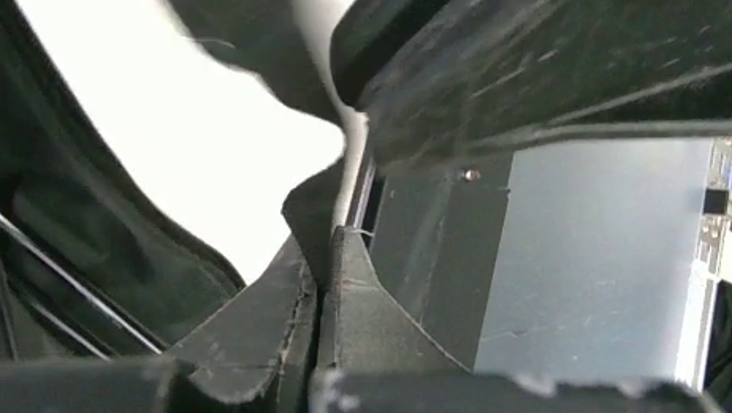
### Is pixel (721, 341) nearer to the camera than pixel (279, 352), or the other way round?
pixel (279, 352)

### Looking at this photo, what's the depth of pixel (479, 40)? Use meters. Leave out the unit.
0.078

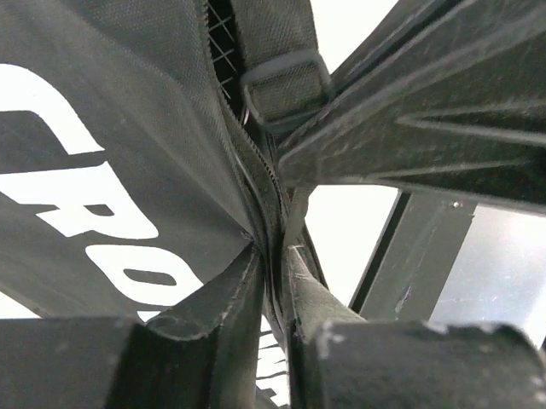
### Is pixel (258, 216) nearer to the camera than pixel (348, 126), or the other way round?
pixel (348, 126)

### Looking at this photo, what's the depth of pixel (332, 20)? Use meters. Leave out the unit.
0.289

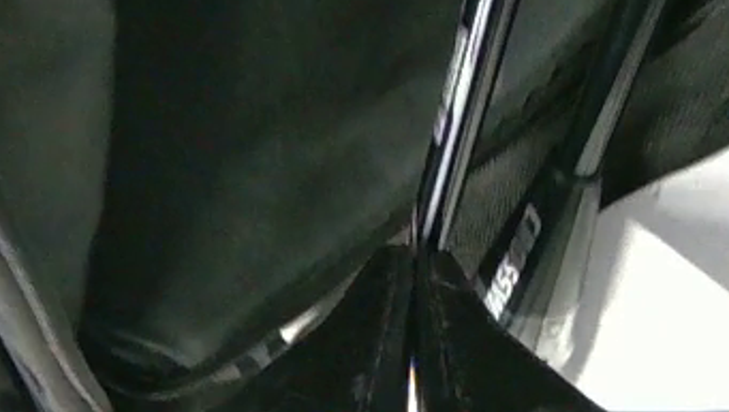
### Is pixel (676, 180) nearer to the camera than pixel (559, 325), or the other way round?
pixel (676, 180)

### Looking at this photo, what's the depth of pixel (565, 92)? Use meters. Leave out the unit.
0.153

